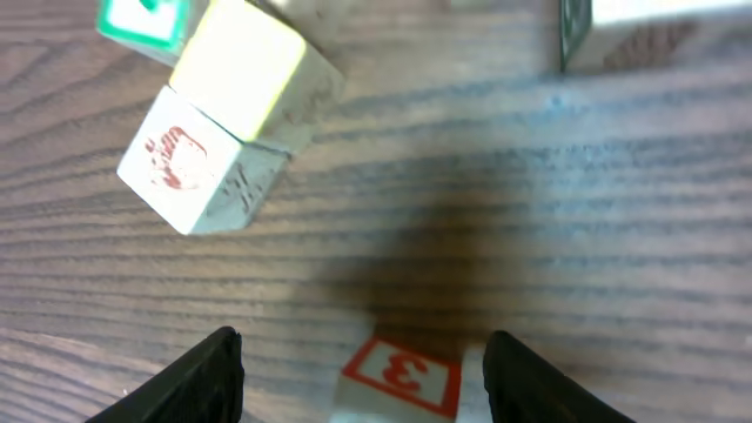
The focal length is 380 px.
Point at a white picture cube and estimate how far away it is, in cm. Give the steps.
Location: (202, 176)
Opposite edges: (168, 221), (222, 129)
Apparent size = sqrt((222 - 168)^2 + (221 - 129)^2) = 107 px
Physical size: about 3.0 cm
Distance = focal length * physical size / apparent size = 380 * 3.0 / 107 = 10.7 cm
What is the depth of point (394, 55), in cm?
11.9
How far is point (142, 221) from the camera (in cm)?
14.5
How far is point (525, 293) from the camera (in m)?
0.109
